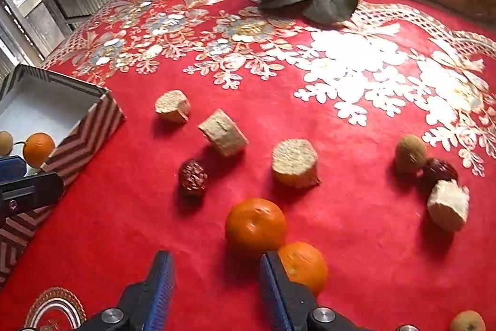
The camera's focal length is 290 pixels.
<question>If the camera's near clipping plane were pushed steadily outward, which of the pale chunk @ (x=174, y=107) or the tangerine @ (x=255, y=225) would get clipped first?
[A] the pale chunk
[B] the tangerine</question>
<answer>[B] the tangerine</answer>
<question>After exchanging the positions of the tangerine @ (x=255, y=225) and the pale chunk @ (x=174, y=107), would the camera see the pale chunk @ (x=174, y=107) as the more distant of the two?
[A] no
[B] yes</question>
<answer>[A] no</answer>
